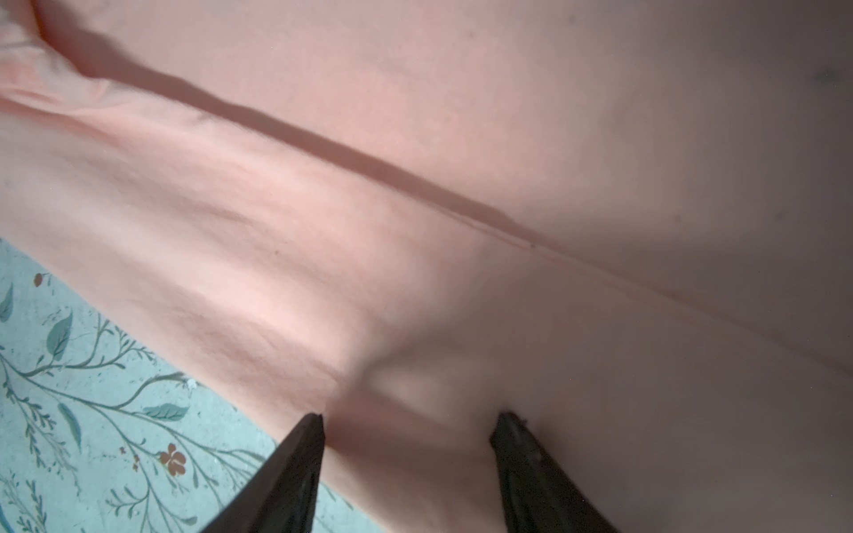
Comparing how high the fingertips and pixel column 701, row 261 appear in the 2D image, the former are lower.
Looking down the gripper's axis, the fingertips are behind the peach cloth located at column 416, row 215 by 1.1 in.
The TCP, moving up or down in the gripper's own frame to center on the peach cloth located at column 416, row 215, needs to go 2.3 in up.
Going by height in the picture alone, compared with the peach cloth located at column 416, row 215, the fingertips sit lower.
